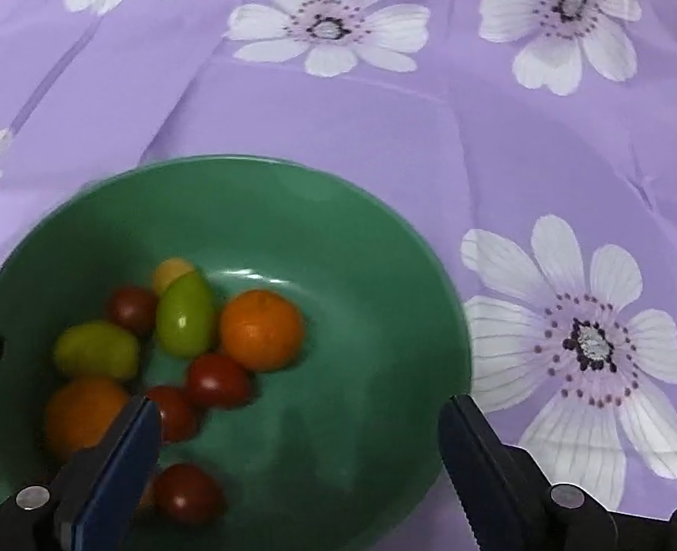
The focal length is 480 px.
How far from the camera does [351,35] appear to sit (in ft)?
1.61

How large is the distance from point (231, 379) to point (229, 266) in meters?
0.07

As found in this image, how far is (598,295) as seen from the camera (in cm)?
31.0

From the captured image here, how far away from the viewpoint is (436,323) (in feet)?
0.60

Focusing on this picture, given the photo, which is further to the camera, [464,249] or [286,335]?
[464,249]

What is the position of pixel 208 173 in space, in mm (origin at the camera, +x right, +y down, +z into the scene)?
(-62, -49, 218)

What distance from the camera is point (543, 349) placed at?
0.879 feet

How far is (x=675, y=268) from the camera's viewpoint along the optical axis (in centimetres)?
35.9

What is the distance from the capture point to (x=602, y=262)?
33.6 centimetres

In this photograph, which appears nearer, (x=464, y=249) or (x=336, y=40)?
(x=464, y=249)

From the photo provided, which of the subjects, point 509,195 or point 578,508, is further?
point 509,195

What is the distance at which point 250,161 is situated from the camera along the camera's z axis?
0.22 meters

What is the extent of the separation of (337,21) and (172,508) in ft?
1.66

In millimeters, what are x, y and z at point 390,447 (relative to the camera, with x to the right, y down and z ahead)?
(23, 71, 189)

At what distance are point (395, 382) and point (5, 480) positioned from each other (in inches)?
6.38

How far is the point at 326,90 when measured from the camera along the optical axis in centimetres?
39.8

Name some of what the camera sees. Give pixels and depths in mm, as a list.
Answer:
- green bowl [351, 241]: 220 mm
- purple flowered cloth [383, 109]: 394 mm

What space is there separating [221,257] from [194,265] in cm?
1.5
